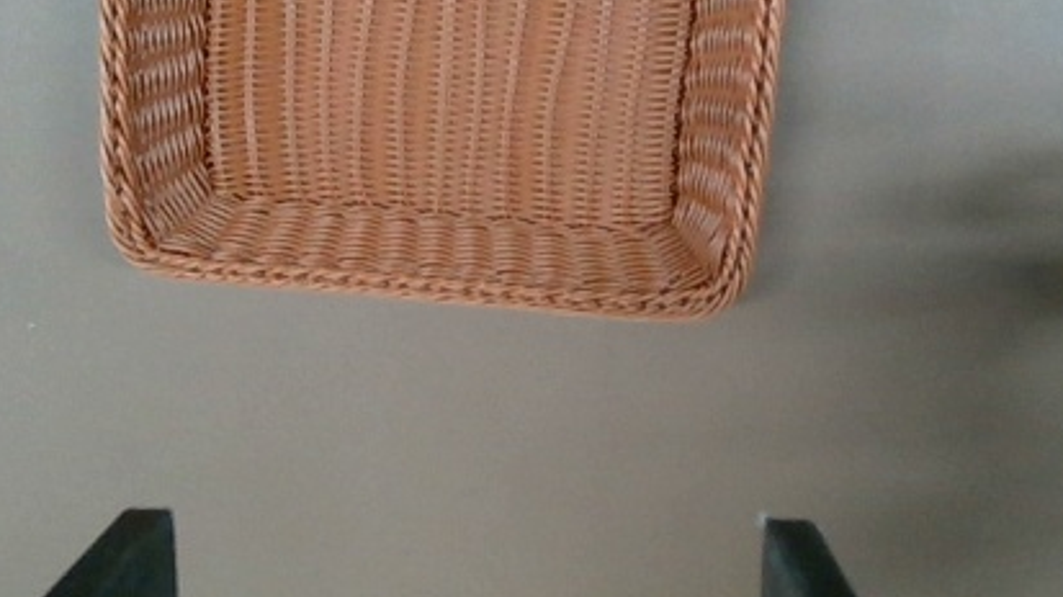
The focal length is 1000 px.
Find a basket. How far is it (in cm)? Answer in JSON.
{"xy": [436, 57], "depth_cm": 56.3}
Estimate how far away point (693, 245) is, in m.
0.556
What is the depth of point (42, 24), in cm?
56.1
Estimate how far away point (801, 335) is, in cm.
59.1
